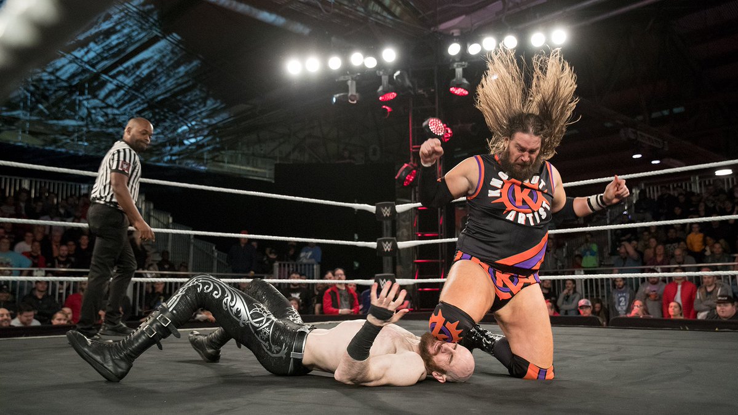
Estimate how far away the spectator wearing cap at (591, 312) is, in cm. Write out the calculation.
Opposite edges: (577, 306), (605, 319)
Physical span: about 32.7 cm
Apparent span = sqrt((605 - 577)^2 + (319 - 306)^2) = 31 px
Focal length: about 580 px
Distance from the camera = focal length * physical span / apparent span = 580 * 32.7 / 31 = 611.8 cm
